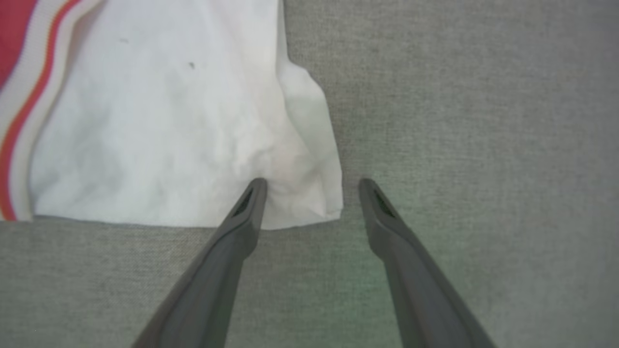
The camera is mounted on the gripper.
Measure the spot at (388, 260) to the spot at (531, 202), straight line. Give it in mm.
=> 92 millimetres
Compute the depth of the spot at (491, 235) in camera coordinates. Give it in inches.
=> 4.3 inches
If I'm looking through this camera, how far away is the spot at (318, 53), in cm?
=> 9.9 centimetres
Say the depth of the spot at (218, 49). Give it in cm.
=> 9.3 centimetres
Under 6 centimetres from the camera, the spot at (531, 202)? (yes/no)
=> no
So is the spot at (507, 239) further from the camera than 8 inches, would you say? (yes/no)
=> no
